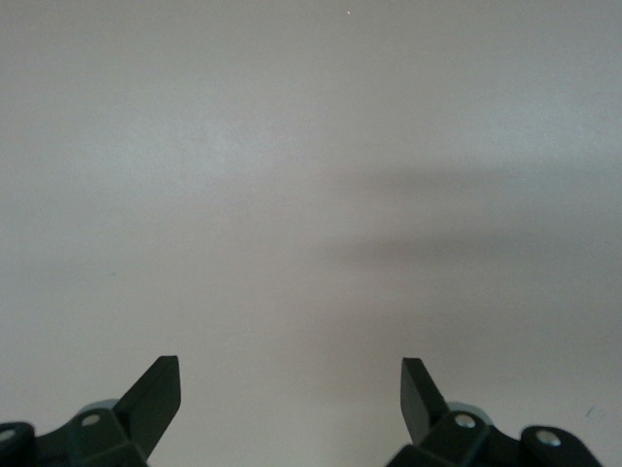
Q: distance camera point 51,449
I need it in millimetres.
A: 96 mm
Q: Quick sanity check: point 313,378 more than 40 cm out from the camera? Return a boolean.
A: true
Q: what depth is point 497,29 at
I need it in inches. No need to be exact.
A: 18 in
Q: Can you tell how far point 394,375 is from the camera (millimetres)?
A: 614 mm
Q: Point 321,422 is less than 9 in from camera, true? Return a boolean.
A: false
